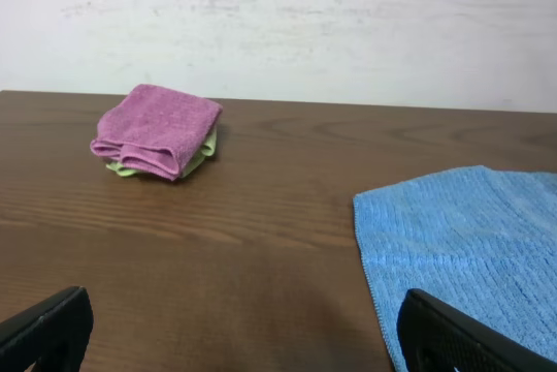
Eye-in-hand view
Prompt: Could you estimate how far the purple cloth at <153, 129> is from the fingertips of the gripper?
Response: 33.6 cm

Prompt: Check whether the green cloth at <208, 148> sits less than 53 cm away from the jaw tips.
Response: yes

